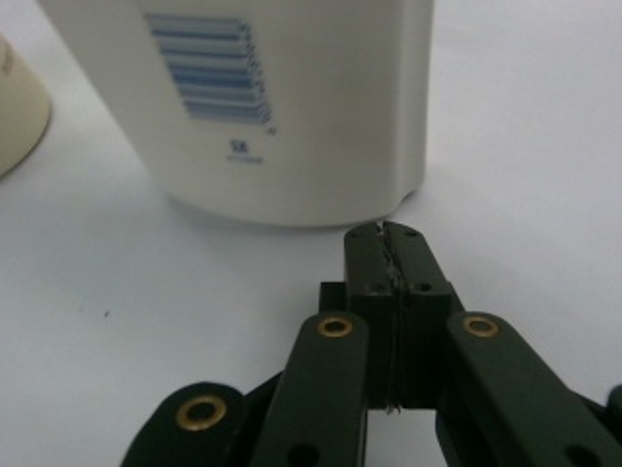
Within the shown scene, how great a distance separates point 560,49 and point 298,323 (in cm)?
16.5

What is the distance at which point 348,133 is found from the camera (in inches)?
4.21

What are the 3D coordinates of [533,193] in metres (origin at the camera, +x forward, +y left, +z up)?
(0.144, -0.079, 0.014)

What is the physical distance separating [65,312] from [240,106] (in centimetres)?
9.4

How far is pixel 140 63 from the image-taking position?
98mm

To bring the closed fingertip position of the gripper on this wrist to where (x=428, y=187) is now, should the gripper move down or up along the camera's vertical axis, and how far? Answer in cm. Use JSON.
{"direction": "up", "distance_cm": 2.3}

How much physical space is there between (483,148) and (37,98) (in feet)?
0.60

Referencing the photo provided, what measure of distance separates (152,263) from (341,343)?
101 millimetres

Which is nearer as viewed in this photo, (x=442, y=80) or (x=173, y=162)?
(x=173, y=162)

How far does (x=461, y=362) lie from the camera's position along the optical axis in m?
0.06

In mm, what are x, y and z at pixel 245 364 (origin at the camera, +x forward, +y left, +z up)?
(127, 19, -39)

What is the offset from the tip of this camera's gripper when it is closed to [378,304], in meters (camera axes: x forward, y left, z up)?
(-0.035, 0.005, -0.007)

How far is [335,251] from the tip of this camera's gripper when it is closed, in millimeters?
32

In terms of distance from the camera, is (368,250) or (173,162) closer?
(368,250)

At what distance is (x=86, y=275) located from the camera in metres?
0.15

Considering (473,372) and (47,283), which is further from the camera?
(47,283)

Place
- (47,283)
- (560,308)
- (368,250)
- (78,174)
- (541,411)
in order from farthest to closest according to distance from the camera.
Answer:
1. (78,174)
2. (47,283)
3. (560,308)
4. (368,250)
5. (541,411)

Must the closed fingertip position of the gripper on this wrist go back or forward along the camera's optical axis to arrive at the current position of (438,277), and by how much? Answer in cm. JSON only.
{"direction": "back", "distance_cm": 3.2}

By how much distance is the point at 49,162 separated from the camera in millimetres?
178

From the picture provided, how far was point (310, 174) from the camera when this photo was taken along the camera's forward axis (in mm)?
120

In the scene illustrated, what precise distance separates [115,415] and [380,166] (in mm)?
104

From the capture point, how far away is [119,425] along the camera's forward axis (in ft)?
0.40

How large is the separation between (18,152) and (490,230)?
0.18m

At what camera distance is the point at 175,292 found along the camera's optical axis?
142mm

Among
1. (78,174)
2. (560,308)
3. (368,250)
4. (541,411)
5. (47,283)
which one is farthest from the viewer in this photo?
(78,174)

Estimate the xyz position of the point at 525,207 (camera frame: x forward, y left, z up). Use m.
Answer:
(0.141, -0.075, 0.009)

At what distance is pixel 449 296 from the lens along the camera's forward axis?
0.243ft
